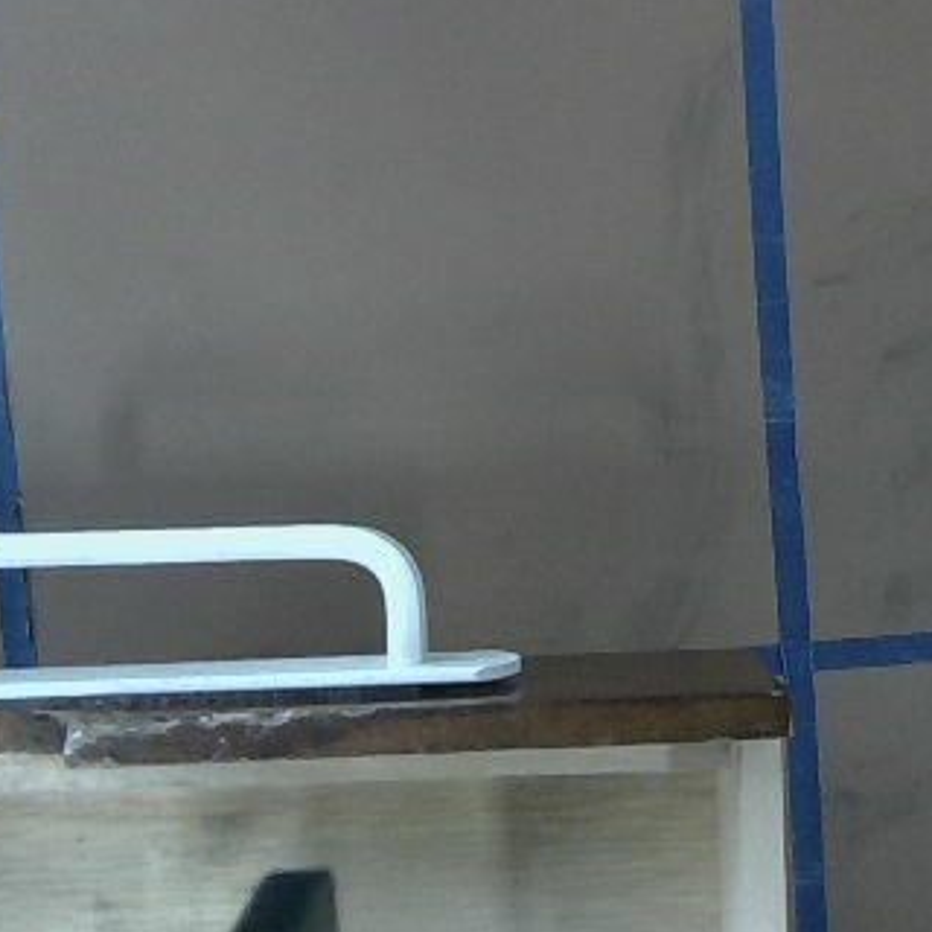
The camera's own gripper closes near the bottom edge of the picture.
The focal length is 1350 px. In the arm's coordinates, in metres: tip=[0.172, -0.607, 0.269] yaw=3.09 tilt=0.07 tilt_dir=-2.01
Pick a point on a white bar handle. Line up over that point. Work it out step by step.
White bar handle: at (83, 554)
Going straight down, the gripper lands at: (686, 683)
Offset right in the image ≈ -0.180 m
Offset up in the image ≈ 0.006 m
Image right, in the arm's axes = (cos(yaw), sin(yaw)) = (cos(3.09), sin(3.09)) = (-0.999, 0.052)
Image up, in the arm's axes = (-sin(yaw), cos(yaw)) = (-0.052, -0.999)
Move = offset right × image right + offset up × image up = -0.180 × (-0.999, 0.052) + 0.006 × (-0.052, -0.999) = (0.180, -0.015) m
Goal = tip + move = (0.172, -0.607) + (0.180, -0.015) = (0.352, -0.622) m
Length of the move = √(0.180² + (-0.015)²) = 0.181 m
Lined up before the move (within 0.02 m)? 0.181 ≥ 0.02, so no
